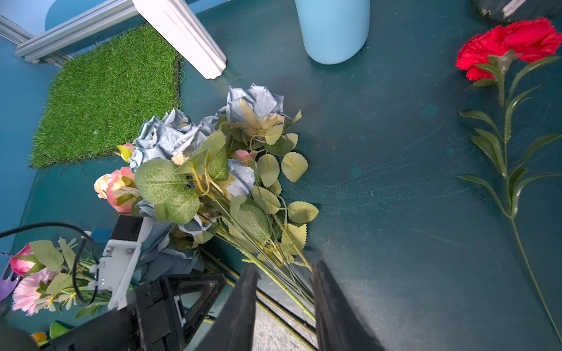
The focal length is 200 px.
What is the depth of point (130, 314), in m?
0.17
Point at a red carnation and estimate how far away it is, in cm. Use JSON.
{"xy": [506, 37], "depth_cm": 19.9}
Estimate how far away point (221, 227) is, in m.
0.25
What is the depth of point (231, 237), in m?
0.25
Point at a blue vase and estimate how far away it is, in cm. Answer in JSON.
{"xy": [334, 21], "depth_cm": 24.4}
